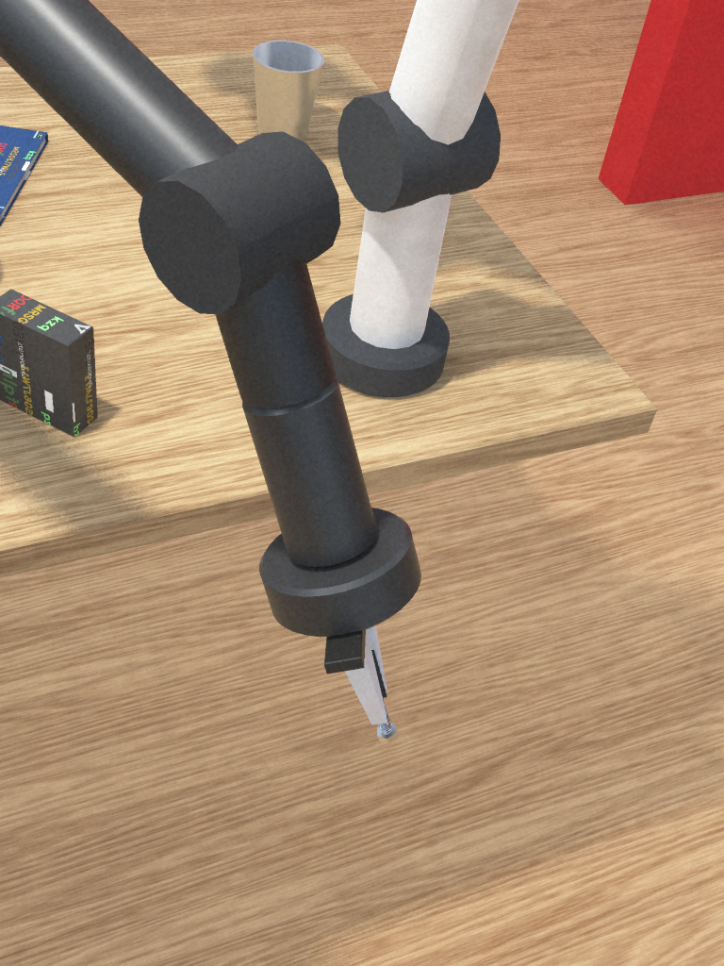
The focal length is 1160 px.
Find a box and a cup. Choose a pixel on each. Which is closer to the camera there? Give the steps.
Box: pixel (47, 363), depth ≈ 81.3 cm
Cup: pixel (286, 89), depth ≈ 113.6 cm
Comparison: 81.3 < 113.6
Answer: box
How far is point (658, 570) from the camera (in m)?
1.970
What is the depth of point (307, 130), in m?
1.197
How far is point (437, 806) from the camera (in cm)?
159.8
